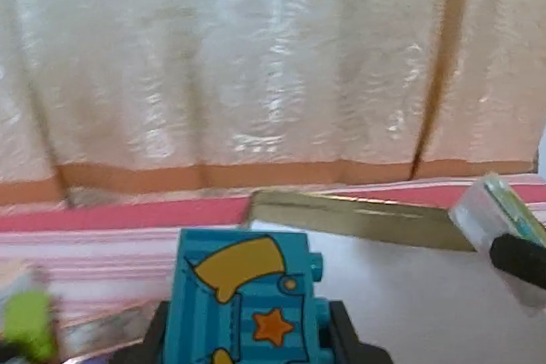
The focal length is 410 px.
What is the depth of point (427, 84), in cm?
43.1
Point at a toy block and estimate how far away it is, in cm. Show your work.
Pixel: (240, 341)
Edges: (166, 335), (321, 344)
Size in pixels = √((321 − 166)² + (344 − 335)²) = 155 px
Actual size ≈ 3.8 cm
Depth = focal length × actual size / size in pixels = 410 × 3.8 / 155 = 10.1 cm
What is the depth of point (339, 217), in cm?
36.5
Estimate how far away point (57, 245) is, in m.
0.364
